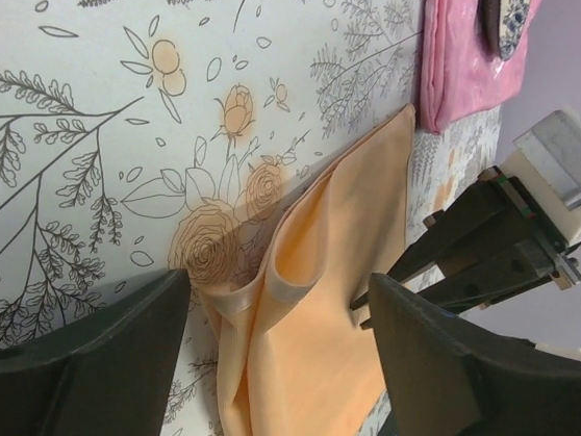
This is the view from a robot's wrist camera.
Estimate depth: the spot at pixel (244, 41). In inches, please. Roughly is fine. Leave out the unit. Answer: 6
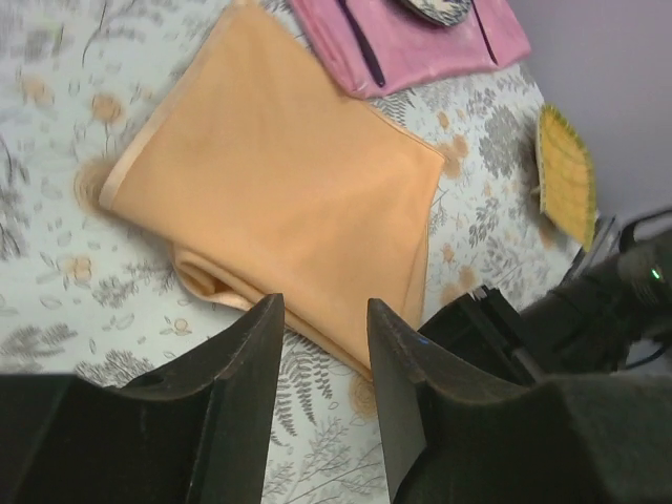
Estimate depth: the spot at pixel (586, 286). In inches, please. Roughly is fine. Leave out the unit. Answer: 11
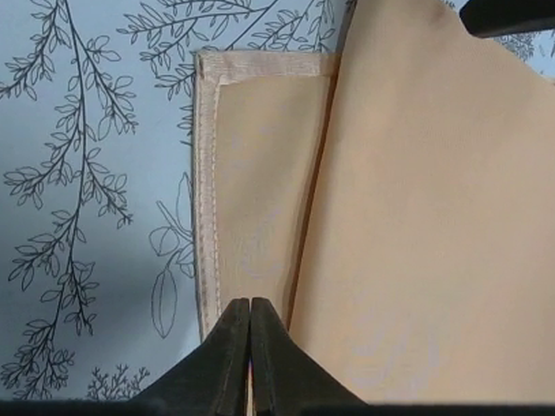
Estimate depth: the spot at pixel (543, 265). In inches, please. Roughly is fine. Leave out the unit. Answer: 12
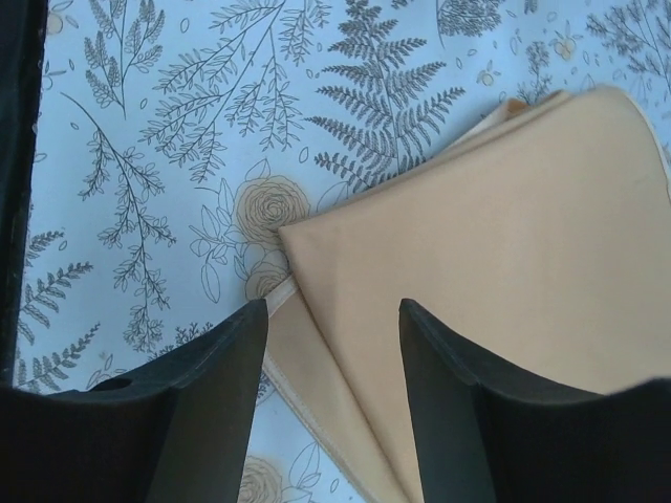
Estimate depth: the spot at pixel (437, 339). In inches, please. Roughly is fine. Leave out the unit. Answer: 4
